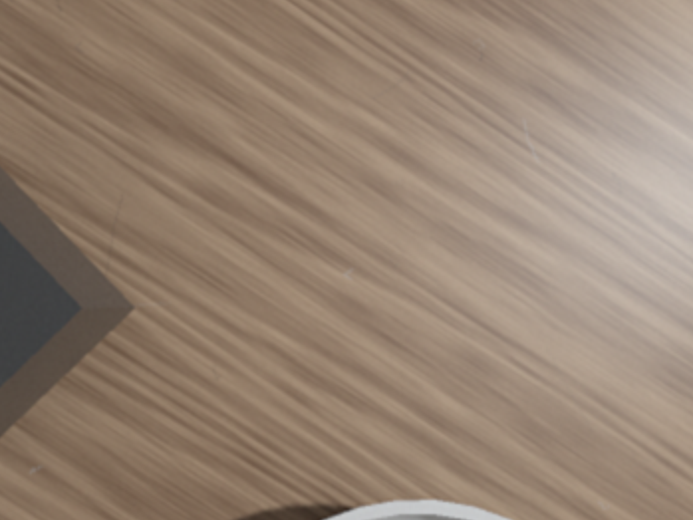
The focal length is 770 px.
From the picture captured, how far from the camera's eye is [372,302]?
7.71 inches

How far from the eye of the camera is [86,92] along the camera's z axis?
19.3 cm

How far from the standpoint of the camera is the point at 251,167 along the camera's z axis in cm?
19.5

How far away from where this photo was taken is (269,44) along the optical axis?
0.648ft

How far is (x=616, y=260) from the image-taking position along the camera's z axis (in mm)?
202

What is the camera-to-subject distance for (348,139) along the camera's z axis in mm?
198

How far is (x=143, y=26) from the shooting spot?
195mm

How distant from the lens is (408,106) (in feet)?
0.655

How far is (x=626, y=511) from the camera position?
0.198m
